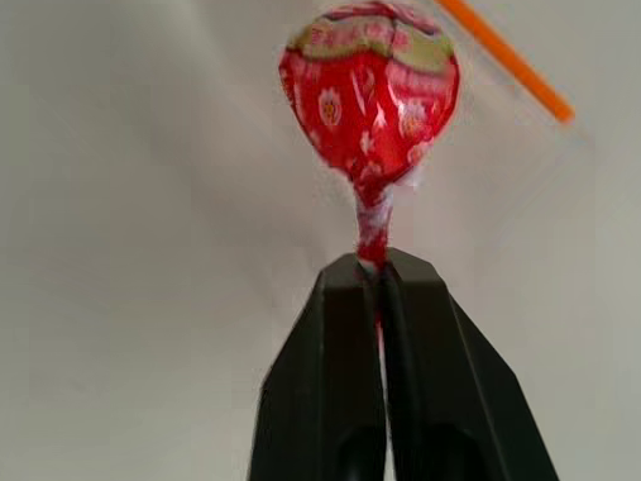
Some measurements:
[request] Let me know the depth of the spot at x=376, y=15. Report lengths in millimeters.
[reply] Roughly 81 mm
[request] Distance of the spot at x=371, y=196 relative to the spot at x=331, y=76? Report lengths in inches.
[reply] Roughly 0.8 in
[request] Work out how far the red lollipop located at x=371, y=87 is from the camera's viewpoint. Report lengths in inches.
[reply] Roughly 3.0 in
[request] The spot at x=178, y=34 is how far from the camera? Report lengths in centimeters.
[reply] Roughly 12.1 cm
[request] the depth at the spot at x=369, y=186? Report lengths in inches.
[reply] Roughly 3.3 in
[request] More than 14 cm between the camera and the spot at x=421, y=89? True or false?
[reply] False
